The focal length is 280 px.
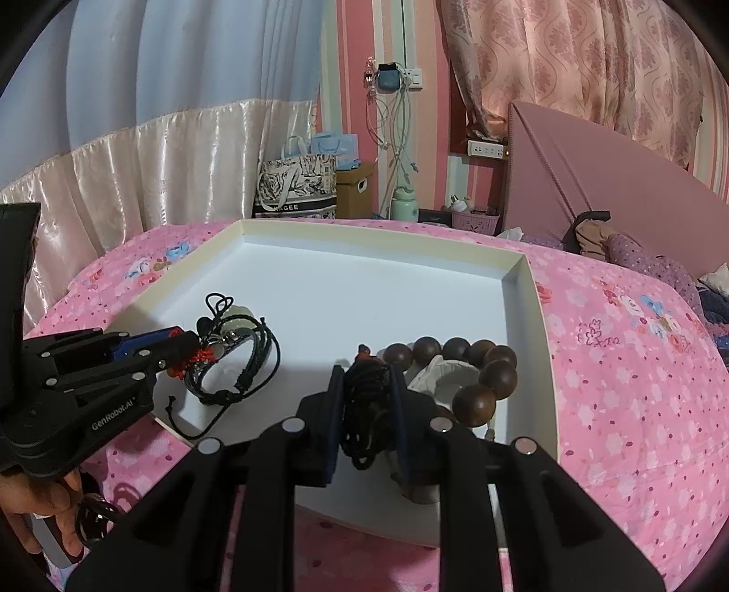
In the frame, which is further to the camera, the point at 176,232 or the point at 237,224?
the point at 176,232

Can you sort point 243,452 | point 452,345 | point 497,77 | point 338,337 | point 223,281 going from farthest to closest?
point 497,77 > point 223,281 > point 338,337 > point 452,345 > point 243,452

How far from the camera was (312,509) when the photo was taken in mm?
108

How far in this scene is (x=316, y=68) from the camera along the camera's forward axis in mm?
854

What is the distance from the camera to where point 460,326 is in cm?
20.8

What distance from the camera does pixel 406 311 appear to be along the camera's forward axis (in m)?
0.225

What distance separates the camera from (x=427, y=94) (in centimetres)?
85.0

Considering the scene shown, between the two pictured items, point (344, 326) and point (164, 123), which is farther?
point (164, 123)

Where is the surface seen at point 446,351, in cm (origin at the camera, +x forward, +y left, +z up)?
(16.7, -5.0, -3.2)

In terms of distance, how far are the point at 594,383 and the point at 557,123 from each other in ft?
3.484

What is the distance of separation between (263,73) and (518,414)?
84.0 cm

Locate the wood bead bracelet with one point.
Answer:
[499,379]

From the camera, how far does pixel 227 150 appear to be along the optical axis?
0.570 meters

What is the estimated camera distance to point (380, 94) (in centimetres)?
89.3

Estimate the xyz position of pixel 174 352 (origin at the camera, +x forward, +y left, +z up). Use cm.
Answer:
(14.1, 11.6, -3.3)

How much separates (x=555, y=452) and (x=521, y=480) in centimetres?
7.0

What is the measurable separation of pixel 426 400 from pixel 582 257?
1.122 feet

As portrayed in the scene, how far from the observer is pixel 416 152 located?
3.302ft
